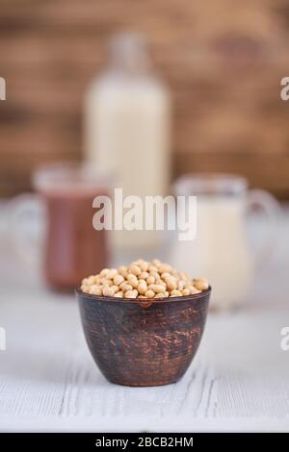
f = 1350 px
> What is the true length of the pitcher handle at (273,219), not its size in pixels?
approx. 7.0 centimeters
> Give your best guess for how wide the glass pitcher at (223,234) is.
approx. 9.5 centimeters
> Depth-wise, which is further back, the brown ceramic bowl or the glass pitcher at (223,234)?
the glass pitcher
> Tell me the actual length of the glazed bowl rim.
approx. 9.7 centimeters
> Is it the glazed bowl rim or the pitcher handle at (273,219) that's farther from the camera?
the pitcher handle
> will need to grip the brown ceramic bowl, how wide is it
approx. 8.7 centimeters
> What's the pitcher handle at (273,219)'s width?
approx. 3.3 centimeters
